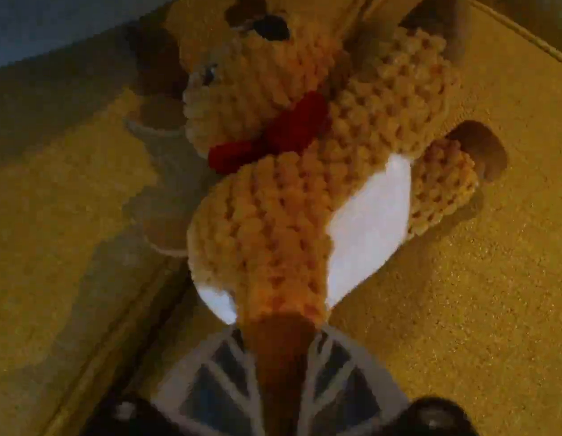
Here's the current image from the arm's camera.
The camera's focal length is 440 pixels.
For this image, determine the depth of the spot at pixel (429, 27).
12.9 cm

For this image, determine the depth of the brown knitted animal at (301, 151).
13.5 cm

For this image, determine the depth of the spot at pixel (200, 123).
15.7 cm

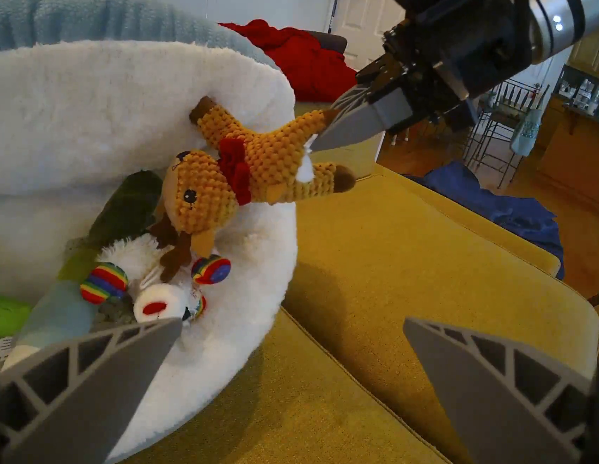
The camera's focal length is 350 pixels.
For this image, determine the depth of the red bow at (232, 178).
25.8 cm

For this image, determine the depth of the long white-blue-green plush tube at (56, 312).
22.8 cm

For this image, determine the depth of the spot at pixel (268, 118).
36.2 cm

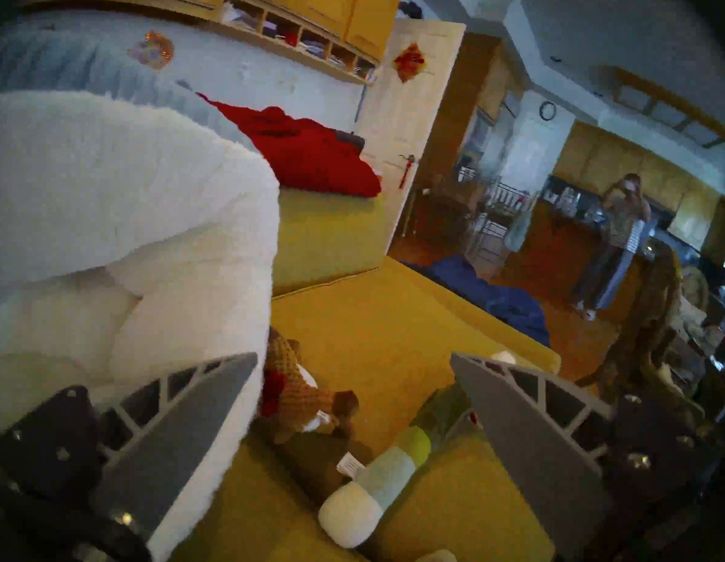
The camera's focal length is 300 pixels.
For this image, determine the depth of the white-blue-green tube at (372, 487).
28.6 cm

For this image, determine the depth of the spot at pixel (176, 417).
6.7 cm

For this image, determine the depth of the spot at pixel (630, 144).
369.0 cm

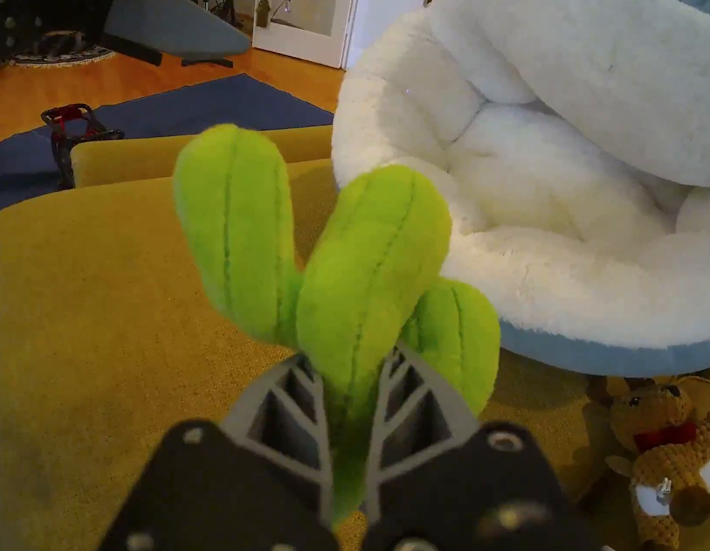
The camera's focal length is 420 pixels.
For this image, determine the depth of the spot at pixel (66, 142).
131.3 cm

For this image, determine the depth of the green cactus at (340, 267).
10.3 cm

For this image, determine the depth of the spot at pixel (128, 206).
46.5 cm

